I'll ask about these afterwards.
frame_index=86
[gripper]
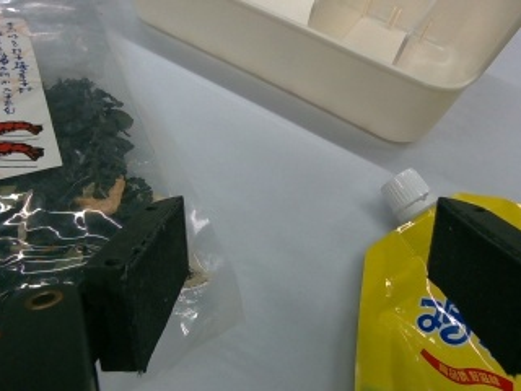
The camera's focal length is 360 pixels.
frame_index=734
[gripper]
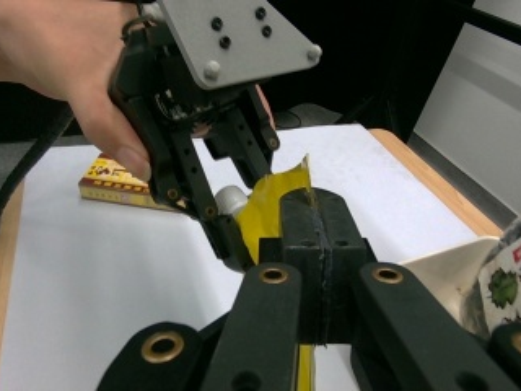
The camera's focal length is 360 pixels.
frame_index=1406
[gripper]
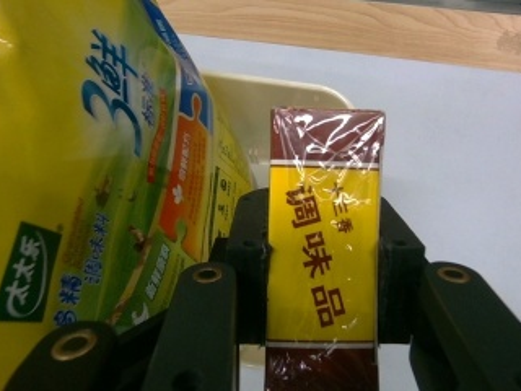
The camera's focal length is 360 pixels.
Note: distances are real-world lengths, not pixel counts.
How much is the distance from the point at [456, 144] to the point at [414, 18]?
13.3 cm.
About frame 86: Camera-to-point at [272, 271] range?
15.3 cm.
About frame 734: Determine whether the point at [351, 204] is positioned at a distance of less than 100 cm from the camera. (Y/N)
Y.
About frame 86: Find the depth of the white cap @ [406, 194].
15.9 cm.
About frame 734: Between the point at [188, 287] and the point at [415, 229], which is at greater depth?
The point at [415, 229].
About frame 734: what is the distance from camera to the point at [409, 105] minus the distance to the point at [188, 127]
127.0 cm.
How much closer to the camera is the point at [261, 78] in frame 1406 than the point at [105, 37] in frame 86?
5.0 cm.
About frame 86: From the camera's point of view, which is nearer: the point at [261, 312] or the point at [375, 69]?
The point at [261, 312].
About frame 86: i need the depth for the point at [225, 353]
13.2 cm.
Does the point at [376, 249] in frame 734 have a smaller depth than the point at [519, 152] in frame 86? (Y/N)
N.
